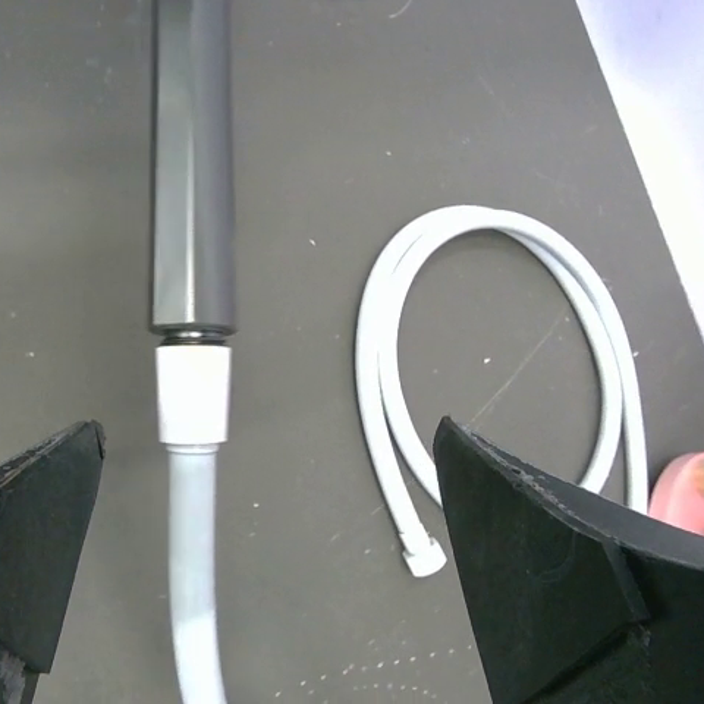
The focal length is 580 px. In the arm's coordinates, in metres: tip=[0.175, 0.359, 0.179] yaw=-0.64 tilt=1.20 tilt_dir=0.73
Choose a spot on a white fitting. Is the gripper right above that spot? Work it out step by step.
White fitting: pixel (192, 398)
Going straight down, the gripper lands at: (122, 477)
Gap right in the image ≈ -0.014 m, after correcting for the viewing angle (in raw pixels, the point is right of the landing spot)
Gap up in the image ≈ 0.012 m
Image right, in the arm's axes = (cos(yaw), sin(yaw)) = (cos(-0.64), sin(-0.64)) = (0.802, -0.597)
Image up, in the arm's axes = (-sin(yaw), cos(yaw)) = (0.597, 0.802)
Move = gap right × image right + gap up × image up = -0.014 × (0.802, -0.597) + 0.012 × (0.597, 0.802) = (-0.004, 0.018) m
Target = tip + move = (0.175, 0.359) + (-0.004, 0.018) = (0.171, 0.377) m
Length of the move = √((-0.004)² + 0.018²) = 0.018 m
Lined up (within 0.02 m)? 0.018 < 0.02, so yes
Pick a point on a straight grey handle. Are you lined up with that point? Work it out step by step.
Straight grey handle: pixel (192, 163)
Going straight down, the gripper lands at: (122, 477)
Gap right in the image ≈ -0.022 m, after correcting for the viewing angle (in raw pixels, the point is right of the landing spot)
Gap up in the image ≈ 0.077 m
Image right, in the arm's axes = (cos(yaw), sin(yaw)) = (cos(-0.64), sin(-0.64)) = (0.802, -0.597)
Image up, in the arm's axes = (-sin(yaw), cos(yaw)) = (0.597, 0.802)
Move = gap right × image right + gap up × image up = -0.022 × (0.802, -0.597) + 0.077 × (0.597, 0.802) = (0.028, 0.075) m
Target = tip + move = (0.175, 0.359) + (0.028, 0.075) = (0.203, 0.434) m
Length of the move = √(0.028² + 0.075²) = 0.080 m
Lined up (within 0.02 m)? 0.080 ≥ 0.02, so no
